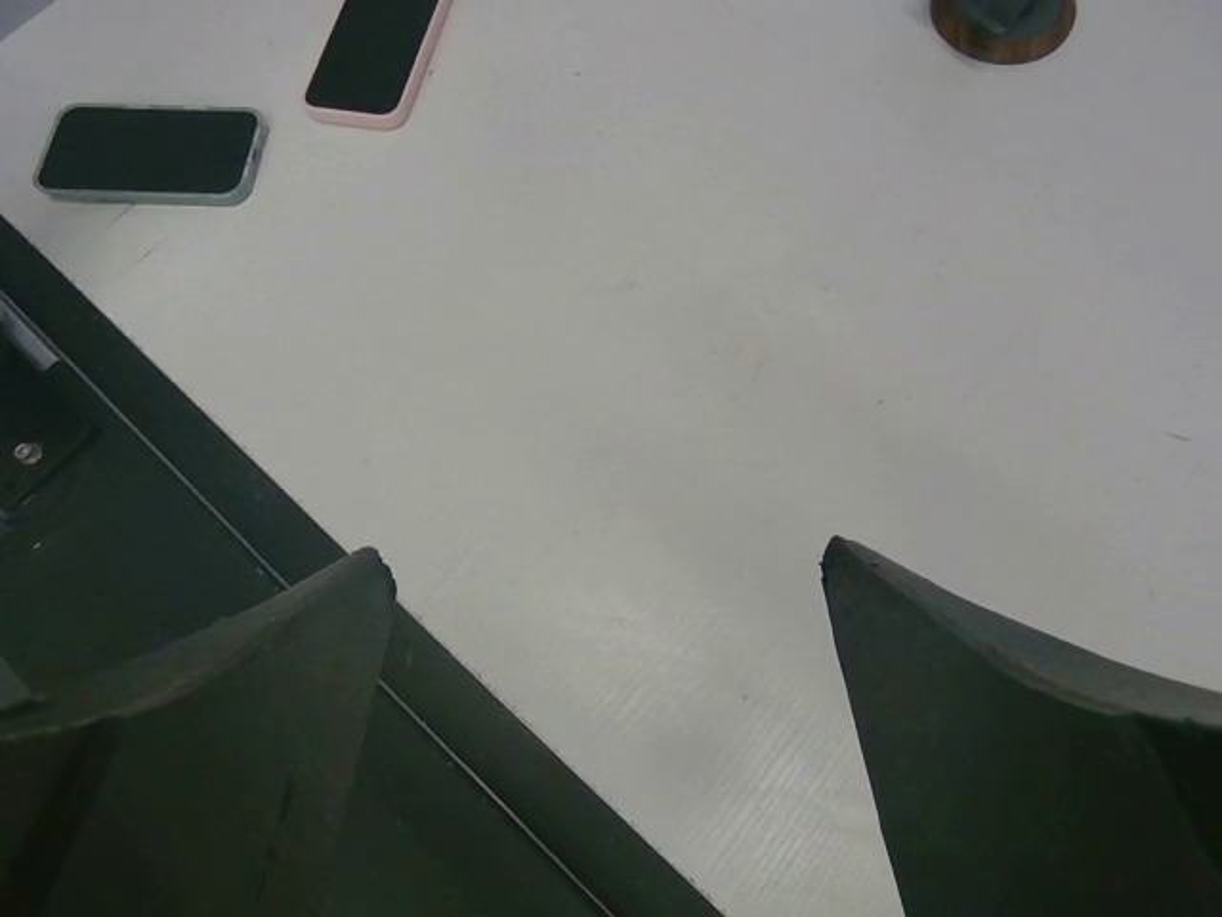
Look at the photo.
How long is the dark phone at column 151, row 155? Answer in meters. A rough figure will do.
approximately 0.15 m
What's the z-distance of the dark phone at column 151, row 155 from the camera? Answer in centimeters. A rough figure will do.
approximately 50 cm
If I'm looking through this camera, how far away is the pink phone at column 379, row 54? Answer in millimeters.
approximately 517 mm
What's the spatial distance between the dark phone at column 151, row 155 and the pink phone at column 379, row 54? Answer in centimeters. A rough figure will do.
approximately 17 cm
